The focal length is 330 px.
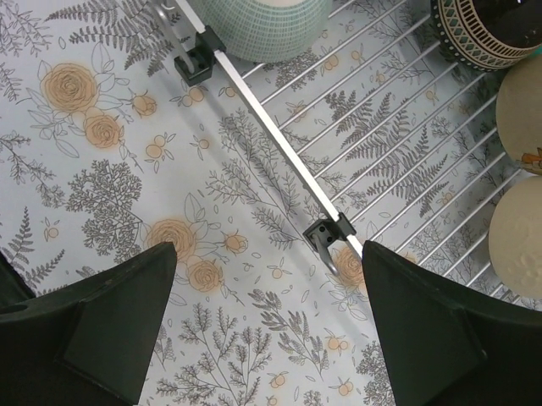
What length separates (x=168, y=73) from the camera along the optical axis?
27.9 cm

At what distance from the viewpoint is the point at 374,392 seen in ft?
1.06

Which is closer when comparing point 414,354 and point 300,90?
point 414,354

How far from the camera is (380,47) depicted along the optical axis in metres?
0.32

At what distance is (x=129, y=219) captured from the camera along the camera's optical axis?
274mm

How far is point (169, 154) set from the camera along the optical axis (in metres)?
0.28

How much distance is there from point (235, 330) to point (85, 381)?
8.93 inches

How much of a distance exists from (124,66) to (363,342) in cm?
32.8

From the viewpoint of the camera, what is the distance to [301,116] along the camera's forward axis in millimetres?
306

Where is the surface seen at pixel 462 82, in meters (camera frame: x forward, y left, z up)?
(0.343, -0.200, 0.130)

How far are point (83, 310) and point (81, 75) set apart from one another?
0.25 metres

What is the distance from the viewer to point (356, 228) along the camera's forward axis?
0.32 m

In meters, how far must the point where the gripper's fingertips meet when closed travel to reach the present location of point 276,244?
0.15

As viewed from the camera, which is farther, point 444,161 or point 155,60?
point 444,161

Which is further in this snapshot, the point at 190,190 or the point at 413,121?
the point at 413,121

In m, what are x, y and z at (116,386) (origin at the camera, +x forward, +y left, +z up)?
(0.093, 0.044, -0.051)

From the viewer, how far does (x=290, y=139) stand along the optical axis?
0.995 feet

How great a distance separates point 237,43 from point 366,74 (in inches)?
5.72

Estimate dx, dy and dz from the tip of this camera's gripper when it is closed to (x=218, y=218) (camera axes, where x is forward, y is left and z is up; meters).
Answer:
(0.140, 0.045, 0.009)

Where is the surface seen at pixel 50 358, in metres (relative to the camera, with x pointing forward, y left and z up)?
(0.066, 0.044, -0.030)

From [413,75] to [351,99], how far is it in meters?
0.07

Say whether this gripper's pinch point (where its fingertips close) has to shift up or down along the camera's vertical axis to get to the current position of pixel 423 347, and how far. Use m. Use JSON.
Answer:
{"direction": "down", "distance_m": 0.019}

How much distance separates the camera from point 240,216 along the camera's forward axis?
0.29 metres

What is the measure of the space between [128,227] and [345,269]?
7.81 inches

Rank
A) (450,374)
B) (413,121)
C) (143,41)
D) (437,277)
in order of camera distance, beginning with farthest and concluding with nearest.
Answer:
(413,121)
(143,41)
(437,277)
(450,374)

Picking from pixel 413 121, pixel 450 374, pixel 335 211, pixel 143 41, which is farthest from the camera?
pixel 413 121

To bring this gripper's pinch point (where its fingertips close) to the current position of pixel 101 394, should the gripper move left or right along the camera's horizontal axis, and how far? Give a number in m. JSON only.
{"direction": "left", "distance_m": 0.043}
